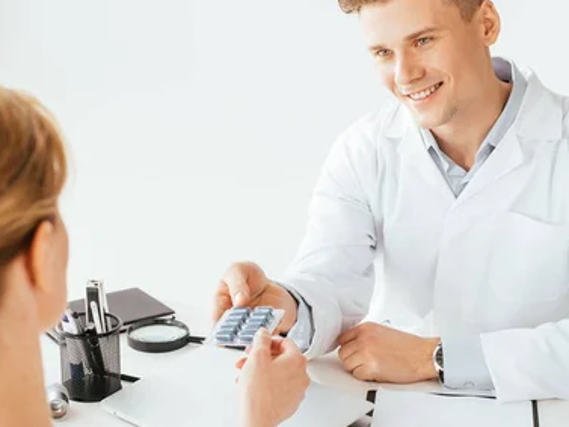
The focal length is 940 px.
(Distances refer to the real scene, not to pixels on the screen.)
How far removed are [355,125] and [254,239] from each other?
902 mm

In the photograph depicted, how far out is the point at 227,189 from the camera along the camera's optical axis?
2.77 meters

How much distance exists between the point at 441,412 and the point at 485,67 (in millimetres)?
774

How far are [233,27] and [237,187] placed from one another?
0.46 meters

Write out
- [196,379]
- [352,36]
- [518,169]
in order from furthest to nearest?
[352,36] → [518,169] → [196,379]

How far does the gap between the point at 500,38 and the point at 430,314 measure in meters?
0.92

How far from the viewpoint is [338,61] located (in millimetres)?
2588

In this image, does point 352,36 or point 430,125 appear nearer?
point 430,125

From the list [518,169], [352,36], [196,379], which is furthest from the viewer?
[352,36]

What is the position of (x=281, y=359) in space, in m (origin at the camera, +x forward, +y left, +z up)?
(1.13, 0.00, -0.18)

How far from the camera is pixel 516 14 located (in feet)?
7.99

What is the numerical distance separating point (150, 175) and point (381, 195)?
1.11 meters

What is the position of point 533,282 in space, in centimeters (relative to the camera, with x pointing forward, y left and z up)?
(177, -47, -13)

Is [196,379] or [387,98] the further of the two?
[387,98]

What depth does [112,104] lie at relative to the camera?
109 inches

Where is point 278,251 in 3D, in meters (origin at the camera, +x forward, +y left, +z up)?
(2.80, 0.02, -0.11)

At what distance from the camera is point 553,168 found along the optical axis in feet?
5.73

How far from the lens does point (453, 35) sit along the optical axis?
5.80ft

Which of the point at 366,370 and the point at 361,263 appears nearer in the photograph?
the point at 366,370

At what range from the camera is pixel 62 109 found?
2.79 meters

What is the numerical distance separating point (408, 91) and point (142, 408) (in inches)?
32.0

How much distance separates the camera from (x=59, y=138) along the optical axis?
2.40 ft

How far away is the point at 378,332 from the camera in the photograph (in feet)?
4.88
